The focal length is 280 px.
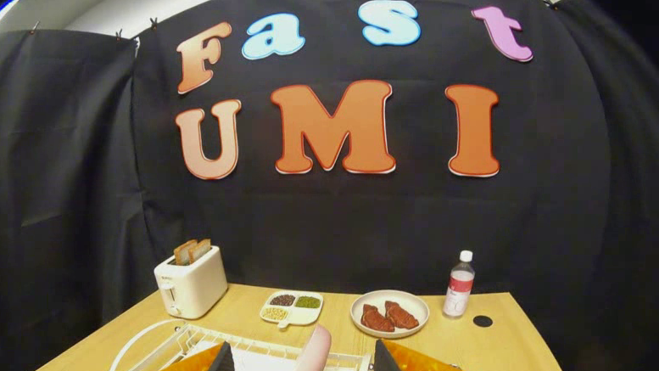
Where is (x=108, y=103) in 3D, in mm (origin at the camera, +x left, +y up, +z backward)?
(821, 417, -777)

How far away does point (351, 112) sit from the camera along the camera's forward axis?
73.2 cm

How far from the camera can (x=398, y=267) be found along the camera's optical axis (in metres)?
0.76

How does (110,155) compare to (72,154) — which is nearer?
(72,154)

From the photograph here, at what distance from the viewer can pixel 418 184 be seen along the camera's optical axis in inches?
28.32

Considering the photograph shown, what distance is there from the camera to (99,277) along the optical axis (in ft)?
2.31

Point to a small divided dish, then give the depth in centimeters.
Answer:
(293,307), 62.2 centimeters

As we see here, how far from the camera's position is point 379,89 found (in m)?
0.71

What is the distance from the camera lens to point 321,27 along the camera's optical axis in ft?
2.35

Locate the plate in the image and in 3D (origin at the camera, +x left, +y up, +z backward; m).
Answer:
[390, 329], at (-0.141, -0.347, -0.511)

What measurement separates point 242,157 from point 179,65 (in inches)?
19.91

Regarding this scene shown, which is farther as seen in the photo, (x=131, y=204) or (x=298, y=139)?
(x=131, y=204)

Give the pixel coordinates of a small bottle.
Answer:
(459, 283)

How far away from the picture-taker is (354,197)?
0.76m

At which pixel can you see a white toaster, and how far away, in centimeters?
(191, 284), 54.0 centimeters

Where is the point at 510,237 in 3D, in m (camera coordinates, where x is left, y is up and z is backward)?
(-0.530, -0.142, -0.672)

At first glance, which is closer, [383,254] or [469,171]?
[469,171]

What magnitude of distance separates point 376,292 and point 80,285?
1.01 metres

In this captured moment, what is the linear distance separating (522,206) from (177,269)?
3.041 ft

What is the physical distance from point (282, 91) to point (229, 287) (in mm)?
692

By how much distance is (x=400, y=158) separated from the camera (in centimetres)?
72.1
